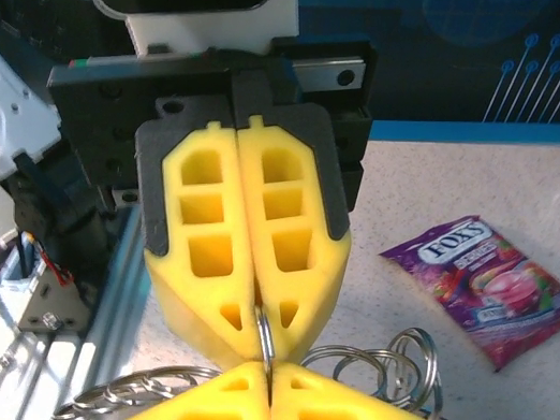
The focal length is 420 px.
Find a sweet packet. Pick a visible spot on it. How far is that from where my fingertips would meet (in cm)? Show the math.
Where the fingertips would meet: pixel (270, 385), depth ≈ 9.3 cm
Sweet packet: pixel (497, 293), depth ≈ 41.3 cm
Forward = object depth - fingertip depth = 41.3 - 9.3 = 32.0 cm
Right of the fingertips ≈ 22.9 cm
Down from the fingertips ≈ 3.0 cm
Distance = √(forward² + right² + down²) = √(32.0² + 22.9² + 3.0²) = 39.5 cm
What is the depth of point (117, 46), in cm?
20.7
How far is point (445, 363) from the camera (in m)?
0.392
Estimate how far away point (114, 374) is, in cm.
38.1
